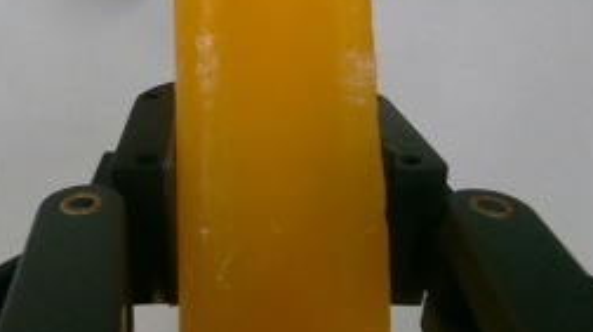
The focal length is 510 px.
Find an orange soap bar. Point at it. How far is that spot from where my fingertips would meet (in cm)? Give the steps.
Where the fingertips would meet: at (246, 117), depth ≈ 10.8 cm
Orange soap bar: at (283, 250), depth ≈ 7.8 cm
Ahead = object depth - fingertip depth = 7.8 - 10.8 = -3.0 cm
Right of the fingertips ≈ 0.4 cm
Down from the fingertips ≈ 2.2 cm
Straight-line distance = √(ahead² + right² + down²) = √((-3.0)² + 0.4² + 2.2²) = 3.7 cm
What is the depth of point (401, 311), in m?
0.202
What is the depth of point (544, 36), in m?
0.236
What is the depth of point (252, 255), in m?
0.077
